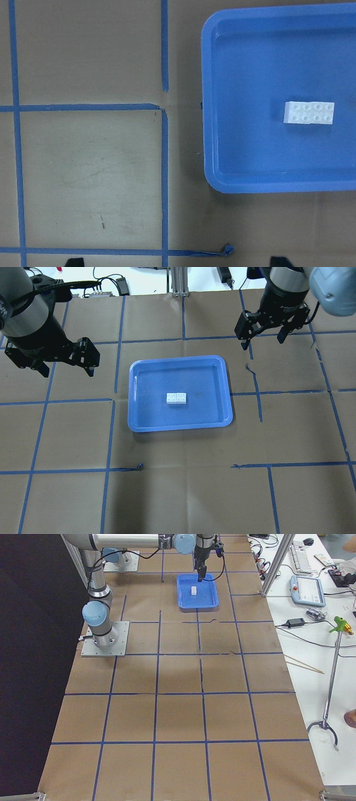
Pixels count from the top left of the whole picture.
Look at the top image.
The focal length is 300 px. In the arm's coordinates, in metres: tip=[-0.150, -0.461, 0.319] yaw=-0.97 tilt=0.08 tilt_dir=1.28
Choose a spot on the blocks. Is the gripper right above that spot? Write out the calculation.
Blocks: at (310, 111)
Where the gripper would land: (174, 176)
Error right in the picture ≈ 0.200 m
Error up in the picture ≈ 0.097 m
Picture right, in the arm's axes = (cos(yaw), sin(yaw)) = (cos(-0.97), sin(-0.97)) = (0.565, -0.825)
Picture up, in the arm's axes = (-sin(yaw), cos(yaw)) = (0.825, 0.565)
Move = error right × picture right + error up × picture up = 0.200 × (0.565, -0.825) + 0.097 × (0.825, 0.565) = (0.193, -0.110) m
New position = tip + move = (-0.150, -0.461) + (0.193, -0.110) = (0.043, -0.571) m
Length of the move = √(0.193² + (-0.110)²) = 0.222 m
Lined up (within 0.02 m)? 0.222 ≥ 0.02, so no
